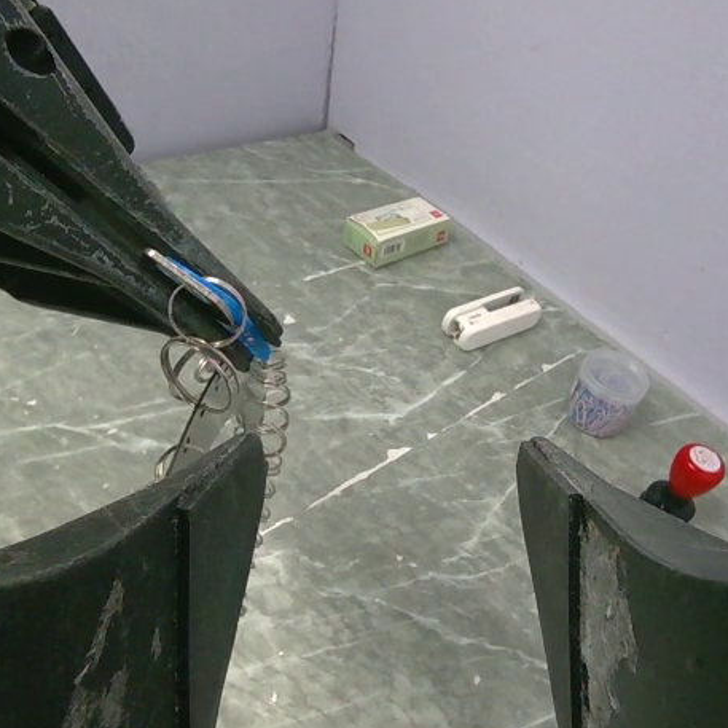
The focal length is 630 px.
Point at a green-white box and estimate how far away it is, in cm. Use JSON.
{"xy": [397, 231], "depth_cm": 67.1}
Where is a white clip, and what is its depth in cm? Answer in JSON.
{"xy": [483, 320], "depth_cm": 60.2}
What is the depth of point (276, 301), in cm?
60.7
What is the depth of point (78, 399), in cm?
48.3
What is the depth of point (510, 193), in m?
0.726
